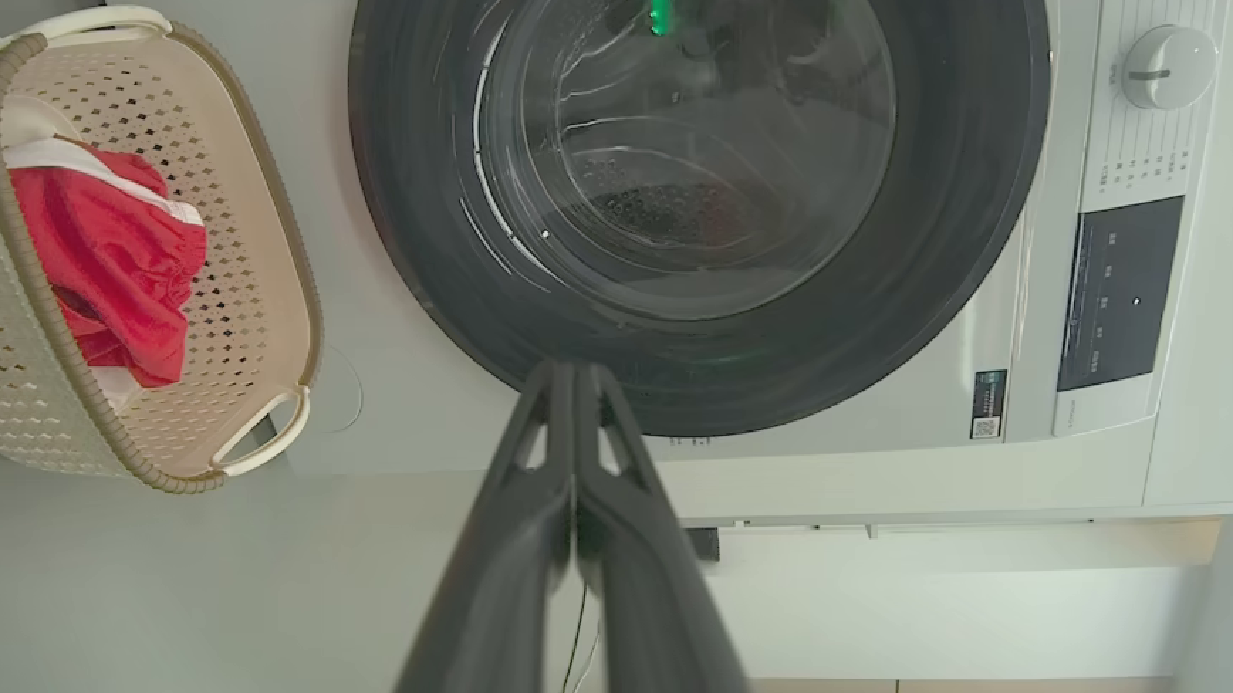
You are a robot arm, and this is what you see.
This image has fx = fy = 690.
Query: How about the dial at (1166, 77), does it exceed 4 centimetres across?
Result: yes
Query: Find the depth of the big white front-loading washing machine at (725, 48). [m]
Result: Roughly 0.484 metres from the viewpoint.
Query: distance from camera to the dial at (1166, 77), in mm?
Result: That's 460 millimetres.
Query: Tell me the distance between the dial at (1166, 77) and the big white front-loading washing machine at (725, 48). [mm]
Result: Estimated: 303 millimetres.
